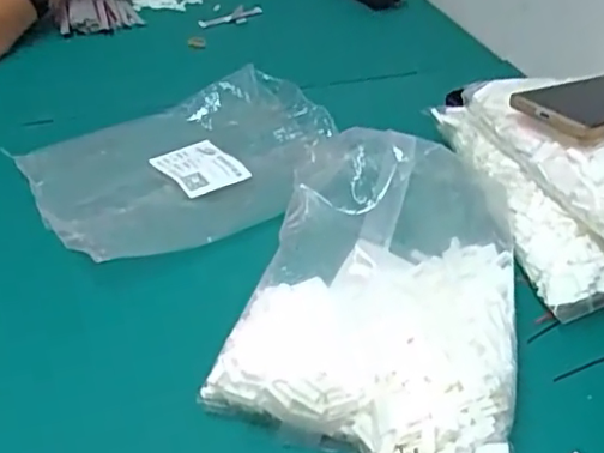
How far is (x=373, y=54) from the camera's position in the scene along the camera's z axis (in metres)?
1.031

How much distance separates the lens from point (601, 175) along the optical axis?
47.1 cm

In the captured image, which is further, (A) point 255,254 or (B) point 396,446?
(A) point 255,254

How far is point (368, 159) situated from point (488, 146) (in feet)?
0.514

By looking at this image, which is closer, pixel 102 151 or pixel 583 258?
pixel 583 258

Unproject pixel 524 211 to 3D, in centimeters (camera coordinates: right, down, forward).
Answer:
(17.2, -1.1, 52.6)

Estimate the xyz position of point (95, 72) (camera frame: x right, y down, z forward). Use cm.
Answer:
(-24.5, -18.3, 83.8)

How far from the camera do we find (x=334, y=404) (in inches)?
15.32

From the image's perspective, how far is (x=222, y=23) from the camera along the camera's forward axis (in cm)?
89.6

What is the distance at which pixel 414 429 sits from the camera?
383mm

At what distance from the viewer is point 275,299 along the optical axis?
1.485 ft

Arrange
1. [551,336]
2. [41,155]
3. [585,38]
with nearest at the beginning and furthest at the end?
[551,336], [41,155], [585,38]

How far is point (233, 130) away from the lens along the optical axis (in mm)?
657

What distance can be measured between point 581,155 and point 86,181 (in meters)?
0.389

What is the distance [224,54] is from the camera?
912mm

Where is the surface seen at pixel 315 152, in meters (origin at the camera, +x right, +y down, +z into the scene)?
(0.010, -0.054, 0.508)

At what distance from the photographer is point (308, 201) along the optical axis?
0.479 metres

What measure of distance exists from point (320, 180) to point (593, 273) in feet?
0.669

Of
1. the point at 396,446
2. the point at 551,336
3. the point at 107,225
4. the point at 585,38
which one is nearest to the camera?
the point at 396,446

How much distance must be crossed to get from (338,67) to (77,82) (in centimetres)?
38.1

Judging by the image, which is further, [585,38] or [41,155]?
[585,38]

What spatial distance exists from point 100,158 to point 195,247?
0.142 metres

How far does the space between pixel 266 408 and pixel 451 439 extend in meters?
0.106
